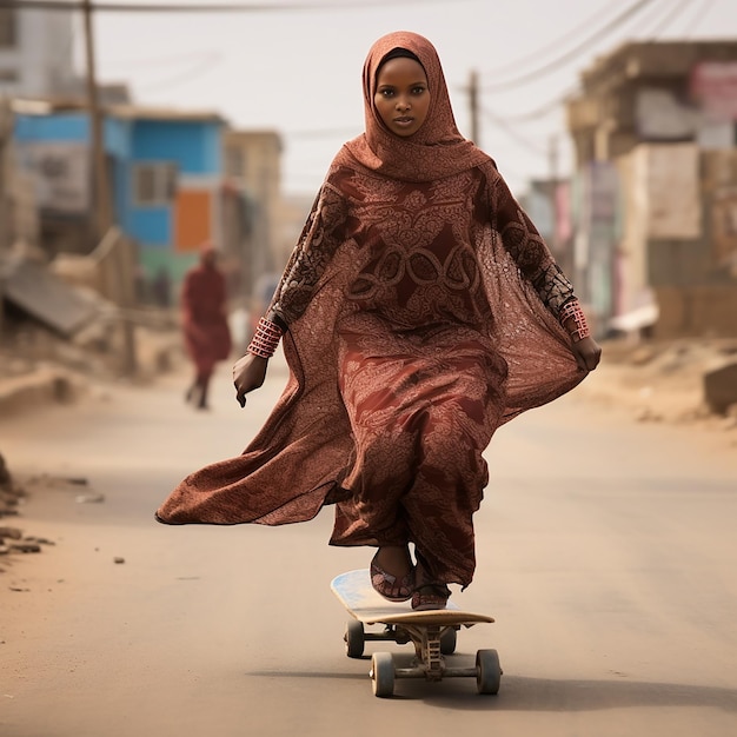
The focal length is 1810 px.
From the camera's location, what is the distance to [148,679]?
5977 millimetres

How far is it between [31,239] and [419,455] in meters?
32.3

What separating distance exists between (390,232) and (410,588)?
3.80 ft

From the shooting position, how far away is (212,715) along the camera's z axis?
17.8 ft

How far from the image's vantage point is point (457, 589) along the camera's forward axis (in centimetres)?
805

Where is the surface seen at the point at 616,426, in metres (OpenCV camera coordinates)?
(2.49, 0.58, 18.19)

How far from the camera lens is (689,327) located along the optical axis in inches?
1332

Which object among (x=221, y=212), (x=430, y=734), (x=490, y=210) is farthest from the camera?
(x=221, y=212)

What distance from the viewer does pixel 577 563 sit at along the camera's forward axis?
8867 mm

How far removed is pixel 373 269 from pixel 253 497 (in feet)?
2.86

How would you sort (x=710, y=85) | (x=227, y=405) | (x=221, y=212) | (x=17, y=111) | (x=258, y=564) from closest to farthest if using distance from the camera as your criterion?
(x=258, y=564) → (x=227, y=405) → (x=710, y=85) → (x=17, y=111) → (x=221, y=212)

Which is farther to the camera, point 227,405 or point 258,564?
point 227,405

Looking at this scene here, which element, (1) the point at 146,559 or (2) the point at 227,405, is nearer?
(1) the point at 146,559

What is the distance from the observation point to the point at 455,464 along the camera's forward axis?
5543 mm

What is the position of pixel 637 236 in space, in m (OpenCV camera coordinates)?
(5.66, -2.79, 38.16)

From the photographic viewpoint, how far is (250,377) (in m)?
6.07

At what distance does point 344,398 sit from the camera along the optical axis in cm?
603

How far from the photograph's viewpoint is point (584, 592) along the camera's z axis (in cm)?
794

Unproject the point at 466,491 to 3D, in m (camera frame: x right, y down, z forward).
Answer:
(0.30, 0.38, 5.59)

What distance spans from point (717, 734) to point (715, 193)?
103 ft

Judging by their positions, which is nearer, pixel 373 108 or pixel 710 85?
pixel 373 108

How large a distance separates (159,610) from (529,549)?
253cm

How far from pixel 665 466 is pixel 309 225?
8.27m
